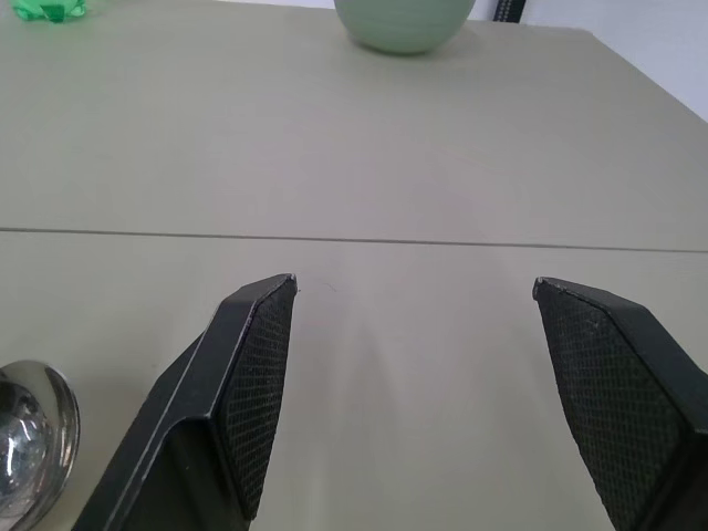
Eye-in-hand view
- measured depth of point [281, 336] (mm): 87
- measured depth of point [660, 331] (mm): 68
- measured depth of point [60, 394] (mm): 129
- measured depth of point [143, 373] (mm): 143
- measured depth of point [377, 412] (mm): 145
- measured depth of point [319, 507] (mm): 117
